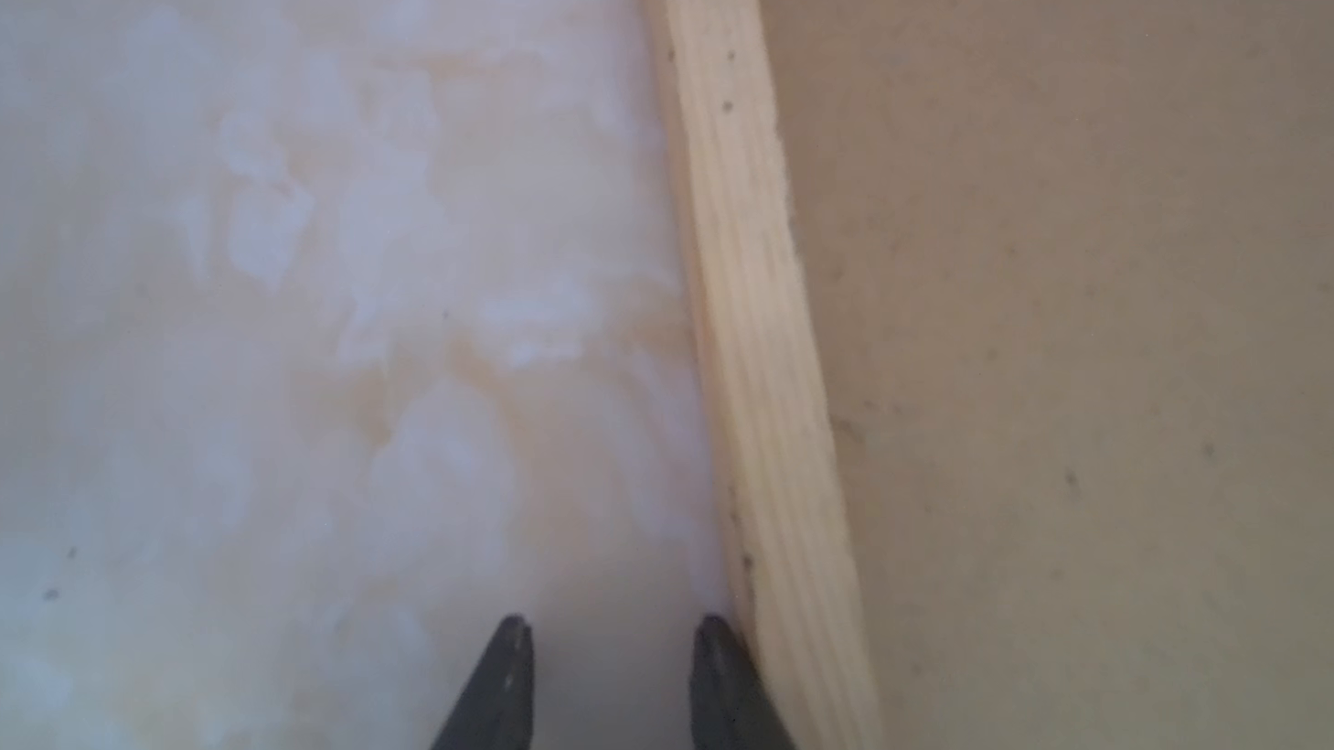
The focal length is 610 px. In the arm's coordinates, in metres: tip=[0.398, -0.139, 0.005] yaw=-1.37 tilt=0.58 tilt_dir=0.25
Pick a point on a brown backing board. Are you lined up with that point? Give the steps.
Brown backing board: pixel (1140, 69)
Where the gripper would land: (606, 658)
Offset right in the picture ≈ 0.088 m
Offset up in the picture ≈ 0.086 m
Picture right, in the arm's axes = (cos(yaw), sin(yaw)) = (cos(-1.37), sin(-1.37)) = (0.199, -0.980)
Picture up, in the arm's axes = (-sin(yaw), cos(yaw)) = (0.980, 0.199)
Move = offset right * picture right + offset up * picture up = 0.088 * (0.199, -0.980) + 0.086 * (0.980, 0.199) = (0.102, -0.069) m
Target = tip + move = (0.398, -0.139) + (0.102, -0.069) = (0.500, -0.208) m
Distance to move = sqrt(0.102^2 + (-0.069)^2) = 0.123 m
Lined up (within 0.02 m)? 0.123 >= 0.02, so no
